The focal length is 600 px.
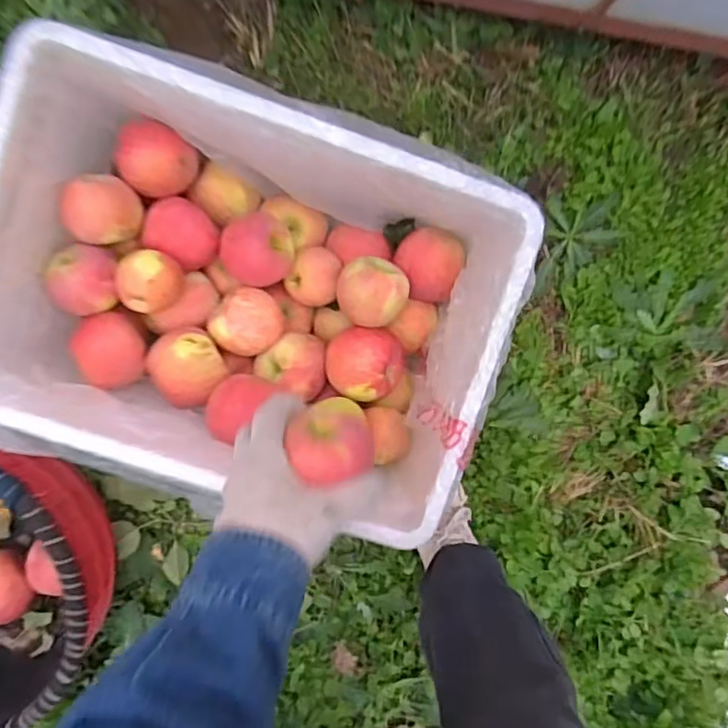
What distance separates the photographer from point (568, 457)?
0.847 m

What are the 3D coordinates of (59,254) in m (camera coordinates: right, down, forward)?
(-0.319, -0.115, 0.623)

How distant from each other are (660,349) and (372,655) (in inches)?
23.62

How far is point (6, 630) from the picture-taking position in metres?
0.812

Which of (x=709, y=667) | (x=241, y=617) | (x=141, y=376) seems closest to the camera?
(x=241, y=617)

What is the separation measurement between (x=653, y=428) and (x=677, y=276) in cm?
21.7

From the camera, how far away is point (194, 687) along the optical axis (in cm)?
31.0

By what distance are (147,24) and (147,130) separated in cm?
26.9

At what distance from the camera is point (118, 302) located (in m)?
0.663

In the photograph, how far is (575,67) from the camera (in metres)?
0.768

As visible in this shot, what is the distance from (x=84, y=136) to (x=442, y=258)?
1.320 ft

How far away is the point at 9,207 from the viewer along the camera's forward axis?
1.827 feet

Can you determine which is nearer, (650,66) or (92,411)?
(92,411)

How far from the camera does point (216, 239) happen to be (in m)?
0.660

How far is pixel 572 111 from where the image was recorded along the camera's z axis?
786mm

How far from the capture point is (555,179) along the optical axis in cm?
80.7

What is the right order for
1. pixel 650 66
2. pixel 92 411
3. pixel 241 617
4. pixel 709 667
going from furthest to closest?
pixel 709 667
pixel 650 66
pixel 92 411
pixel 241 617

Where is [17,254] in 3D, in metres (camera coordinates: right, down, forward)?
(-0.339, -0.107, 0.582)

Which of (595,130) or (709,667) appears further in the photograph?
(709,667)

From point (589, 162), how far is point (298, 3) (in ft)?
1.406

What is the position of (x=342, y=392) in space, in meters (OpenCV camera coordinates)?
(-0.025, 0.032, 0.688)

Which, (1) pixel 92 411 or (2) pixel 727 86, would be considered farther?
(2) pixel 727 86

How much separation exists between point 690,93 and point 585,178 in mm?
168
